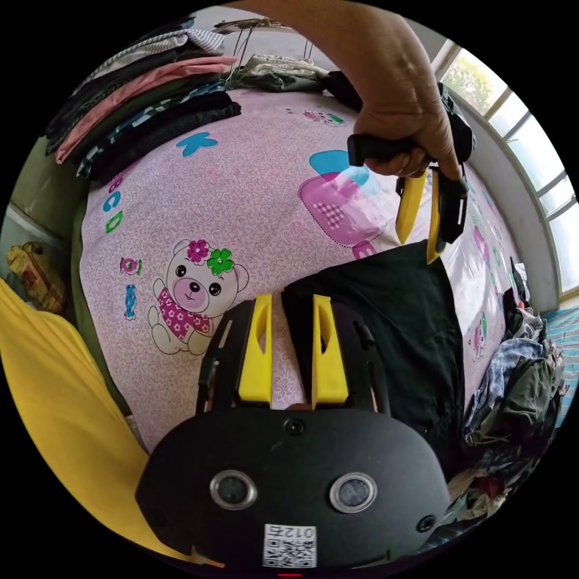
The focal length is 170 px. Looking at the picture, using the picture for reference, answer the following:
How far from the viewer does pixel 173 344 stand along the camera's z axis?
146mm

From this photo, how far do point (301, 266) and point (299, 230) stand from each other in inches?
1.78

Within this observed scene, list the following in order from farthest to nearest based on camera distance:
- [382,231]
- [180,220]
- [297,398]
1. [382,231]
2. [180,220]
3. [297,398]

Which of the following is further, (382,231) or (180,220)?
(382,231)

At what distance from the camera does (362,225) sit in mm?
209

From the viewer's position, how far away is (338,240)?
0.647 ft

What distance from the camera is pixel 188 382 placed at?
5.52 inches

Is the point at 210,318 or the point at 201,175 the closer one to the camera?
the point at 210,318

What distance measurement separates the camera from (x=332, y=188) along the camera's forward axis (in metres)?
0.215

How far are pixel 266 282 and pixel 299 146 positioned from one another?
0.836 feet

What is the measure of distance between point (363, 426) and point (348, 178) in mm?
302

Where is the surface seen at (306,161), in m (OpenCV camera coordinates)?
(0.025, -0.212, 0.220)

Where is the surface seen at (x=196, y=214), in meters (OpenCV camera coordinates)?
(-0.116, -0.098, 0.177)

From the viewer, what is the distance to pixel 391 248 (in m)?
0.208

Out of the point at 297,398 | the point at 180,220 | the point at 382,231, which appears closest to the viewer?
the point at 297,398

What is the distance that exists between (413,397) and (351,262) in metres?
0.195

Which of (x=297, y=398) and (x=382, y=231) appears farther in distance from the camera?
(x=382, y=231)

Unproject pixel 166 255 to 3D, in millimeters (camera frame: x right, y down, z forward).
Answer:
(-145, -45, 162)

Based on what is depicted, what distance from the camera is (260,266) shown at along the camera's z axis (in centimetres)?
17.6

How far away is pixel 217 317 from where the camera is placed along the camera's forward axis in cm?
16.0

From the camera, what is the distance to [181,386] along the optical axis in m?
0.138

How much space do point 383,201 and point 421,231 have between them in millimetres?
87

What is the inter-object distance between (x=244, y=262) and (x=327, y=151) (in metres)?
0.259
